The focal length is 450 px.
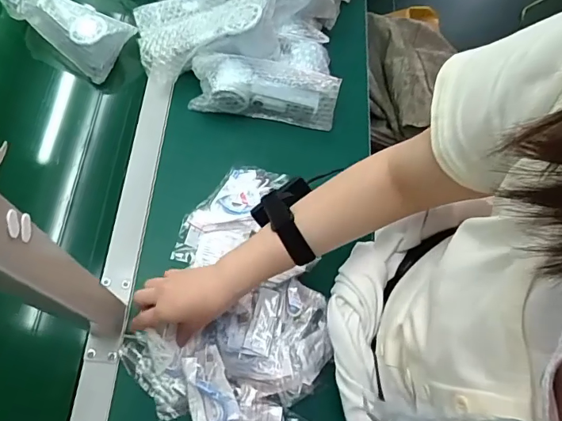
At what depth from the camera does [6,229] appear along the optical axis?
240mm

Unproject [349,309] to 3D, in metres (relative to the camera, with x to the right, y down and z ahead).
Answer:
(0.066, 0.100, 0.481)

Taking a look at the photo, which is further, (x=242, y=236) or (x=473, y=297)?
(x=242, y=236)

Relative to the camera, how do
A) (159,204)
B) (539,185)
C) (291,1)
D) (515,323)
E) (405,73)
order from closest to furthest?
(539,185)
(515,323)
(291,1)
(159,204)
(405,73)

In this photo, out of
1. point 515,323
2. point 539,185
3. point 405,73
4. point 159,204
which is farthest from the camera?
point 405,73

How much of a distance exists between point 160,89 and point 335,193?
0.344m

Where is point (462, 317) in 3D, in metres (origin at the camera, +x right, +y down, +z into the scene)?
(0.101, 0.060, 0.278)

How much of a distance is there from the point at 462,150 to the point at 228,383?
1.138 feet

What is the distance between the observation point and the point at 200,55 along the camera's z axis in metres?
0.626

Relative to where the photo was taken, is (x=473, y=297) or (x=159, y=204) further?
(x=159, y=204)

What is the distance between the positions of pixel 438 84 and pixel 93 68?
512 millimetres

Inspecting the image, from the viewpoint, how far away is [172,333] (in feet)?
1.685

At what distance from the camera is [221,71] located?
0.603m

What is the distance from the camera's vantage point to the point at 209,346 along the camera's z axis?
516mm

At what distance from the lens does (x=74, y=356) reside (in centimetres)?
75.6

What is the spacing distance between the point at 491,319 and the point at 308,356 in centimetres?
28.8

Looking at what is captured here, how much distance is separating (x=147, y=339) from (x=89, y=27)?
0.459m

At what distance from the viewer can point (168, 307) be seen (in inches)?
18.35

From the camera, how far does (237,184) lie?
601 millimetres

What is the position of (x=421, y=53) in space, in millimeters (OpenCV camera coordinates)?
(340, -395, 1154)

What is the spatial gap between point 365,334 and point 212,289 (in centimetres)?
16.3

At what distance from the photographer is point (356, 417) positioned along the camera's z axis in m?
0.467
